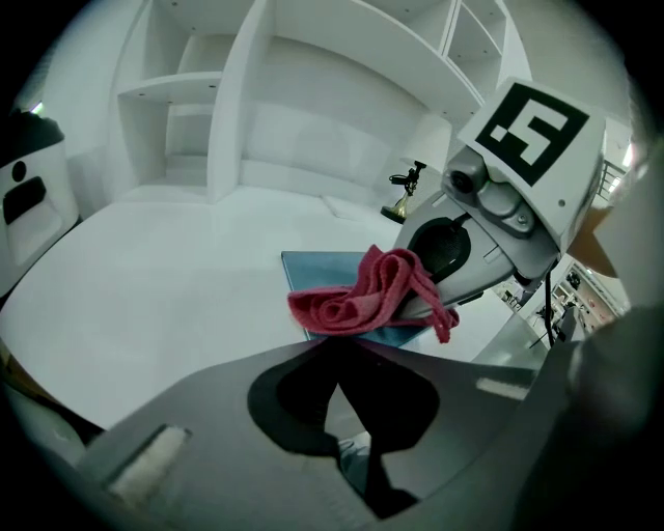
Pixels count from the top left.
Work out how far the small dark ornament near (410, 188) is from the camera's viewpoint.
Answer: I'd estimate 49.3 centimetres.
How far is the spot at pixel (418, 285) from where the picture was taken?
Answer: It's roughly 9.2 centimetres from the lens.
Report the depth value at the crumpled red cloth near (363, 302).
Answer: 9.9 centimetres from the camera.
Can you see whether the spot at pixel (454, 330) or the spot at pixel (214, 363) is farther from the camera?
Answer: That's the spot at pixel (454, 330).
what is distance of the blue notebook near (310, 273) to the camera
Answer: 17.2 centimetres.
